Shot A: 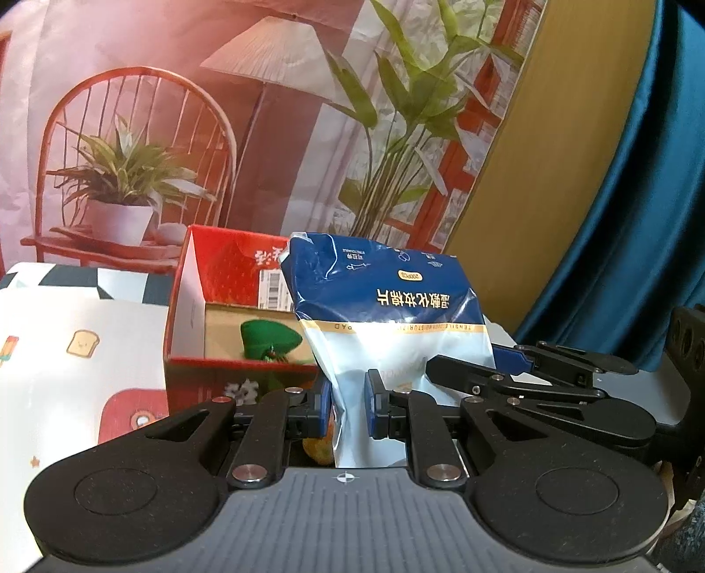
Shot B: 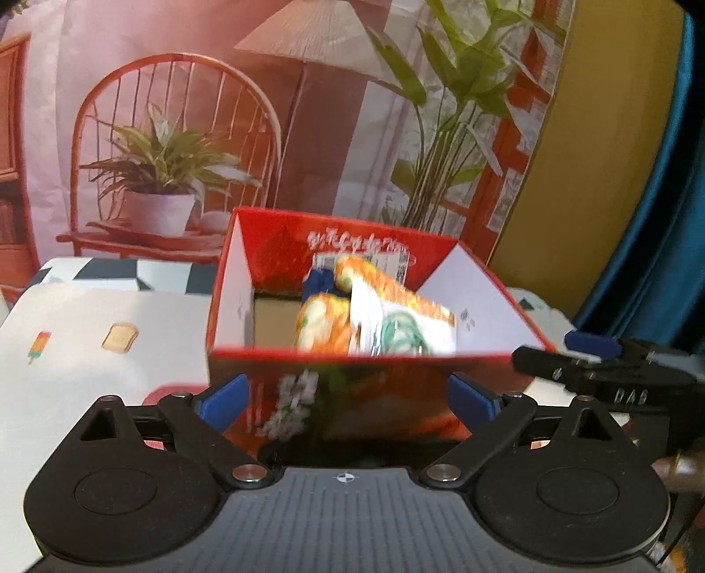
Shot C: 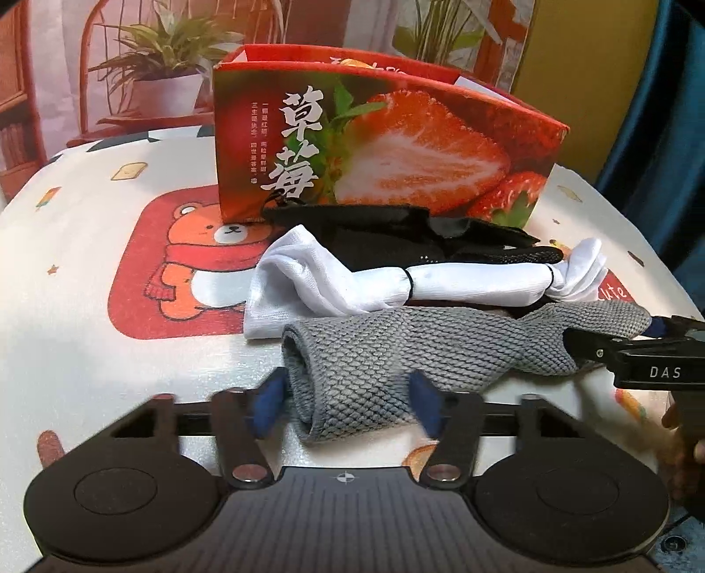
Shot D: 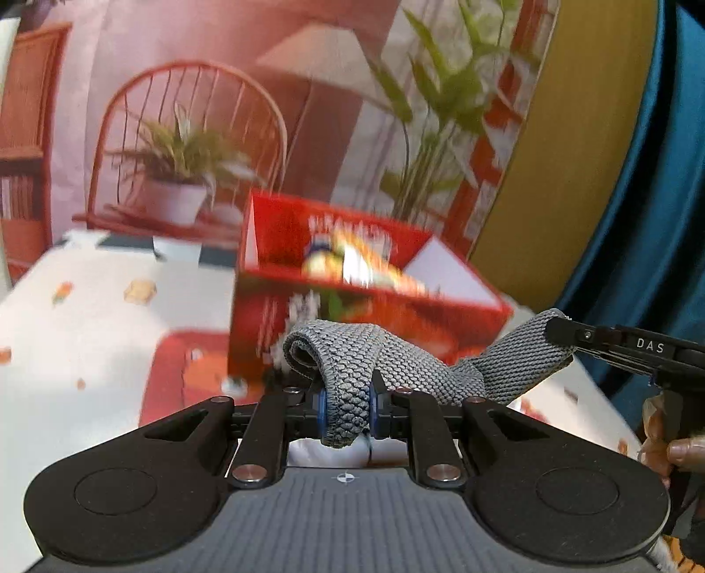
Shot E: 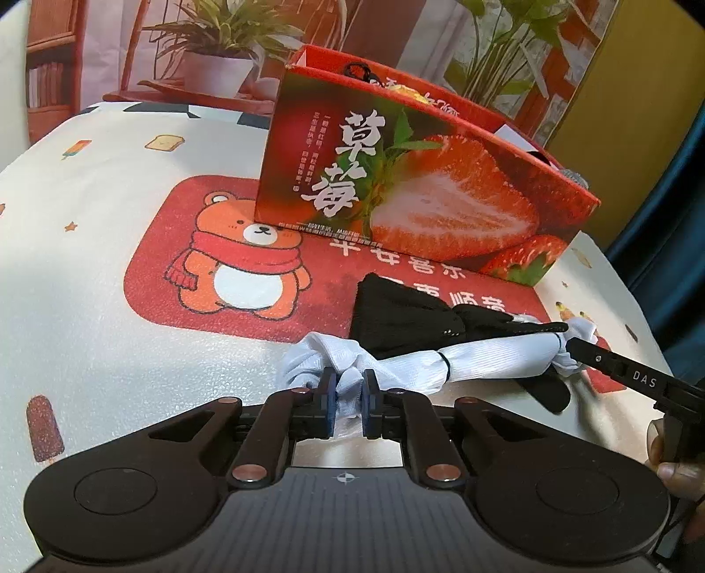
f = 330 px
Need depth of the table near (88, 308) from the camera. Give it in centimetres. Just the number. 15.8
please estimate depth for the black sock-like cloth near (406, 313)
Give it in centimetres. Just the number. 19.7
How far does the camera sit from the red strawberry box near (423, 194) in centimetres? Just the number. 24.2
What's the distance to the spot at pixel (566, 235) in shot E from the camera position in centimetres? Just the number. 27.5
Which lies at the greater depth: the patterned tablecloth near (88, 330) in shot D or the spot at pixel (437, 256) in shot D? spot at pixel (437, 256) in shot D
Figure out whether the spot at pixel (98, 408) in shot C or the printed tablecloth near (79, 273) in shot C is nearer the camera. spot at pixel (98, 408) in shot C
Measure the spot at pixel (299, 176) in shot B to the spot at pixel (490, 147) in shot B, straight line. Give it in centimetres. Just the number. 38.6
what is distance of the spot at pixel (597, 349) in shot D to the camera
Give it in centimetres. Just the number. 16.0
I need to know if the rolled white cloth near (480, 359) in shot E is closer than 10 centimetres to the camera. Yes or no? no
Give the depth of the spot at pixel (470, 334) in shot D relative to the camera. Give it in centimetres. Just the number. 35.4
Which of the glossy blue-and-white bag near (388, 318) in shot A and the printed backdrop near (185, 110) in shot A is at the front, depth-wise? glossy blue-and-white bag
